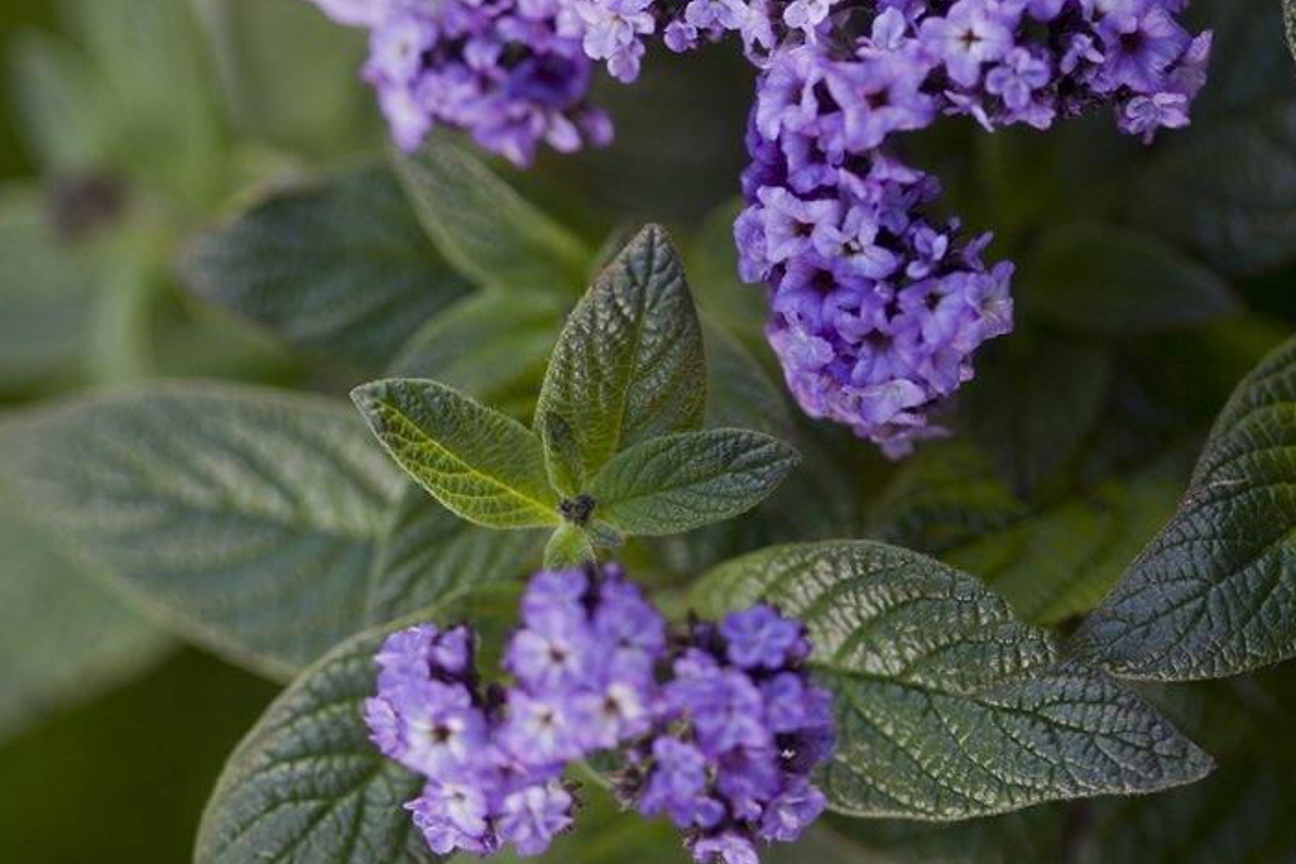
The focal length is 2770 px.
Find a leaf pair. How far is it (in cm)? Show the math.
Position in the image: (589, 423)
Opposite edges: (394, 456), (785, 445)
Apparent size = sqrt((785 - 394)^2 + (456 - 445)^2) = 391 px
Real size: about 3.2 cm
Distance = focal length * real size / apparent size = 2770 * 3.2 / 391 = 22.7 cm
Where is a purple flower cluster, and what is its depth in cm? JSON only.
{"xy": [912, 61], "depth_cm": 21.4}
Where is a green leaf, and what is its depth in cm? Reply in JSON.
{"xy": [233, 512], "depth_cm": 26.5}
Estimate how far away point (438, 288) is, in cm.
27.3
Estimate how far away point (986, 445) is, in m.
0.25
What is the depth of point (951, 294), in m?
0.21
